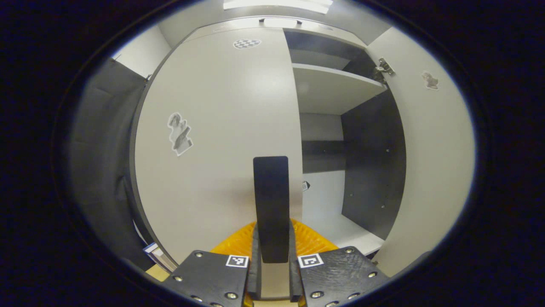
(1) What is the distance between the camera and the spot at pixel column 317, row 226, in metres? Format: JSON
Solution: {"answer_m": 0.425}
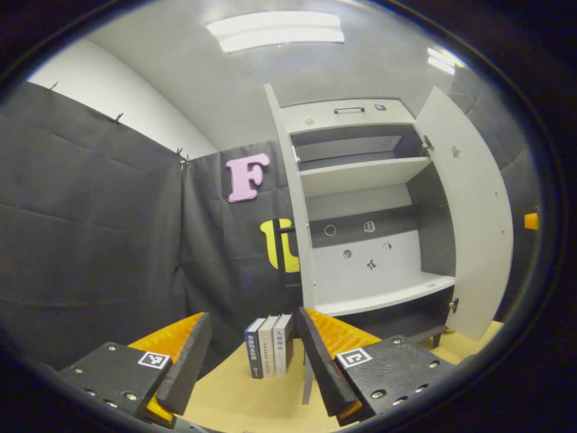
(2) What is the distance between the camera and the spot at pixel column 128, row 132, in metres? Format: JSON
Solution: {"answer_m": 0.771}
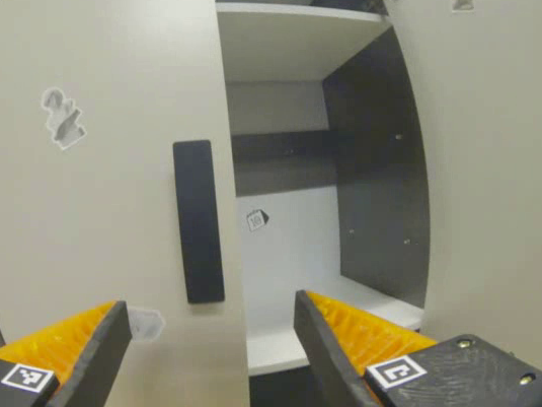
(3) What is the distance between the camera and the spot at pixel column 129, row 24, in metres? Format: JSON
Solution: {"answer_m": 0.264}
